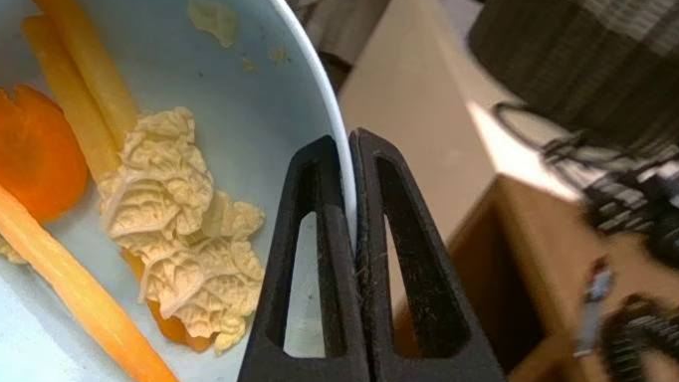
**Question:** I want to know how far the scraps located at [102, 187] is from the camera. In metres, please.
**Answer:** 0.168 metres

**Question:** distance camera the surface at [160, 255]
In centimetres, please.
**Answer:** 16.6 centimetres

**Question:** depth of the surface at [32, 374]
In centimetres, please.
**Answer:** 15.9 centimetres

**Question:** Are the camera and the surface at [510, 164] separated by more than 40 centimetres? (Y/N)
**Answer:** Y

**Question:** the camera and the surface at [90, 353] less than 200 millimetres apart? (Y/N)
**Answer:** Y

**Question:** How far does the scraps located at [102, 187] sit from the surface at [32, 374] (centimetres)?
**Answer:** 5.1 centimetres

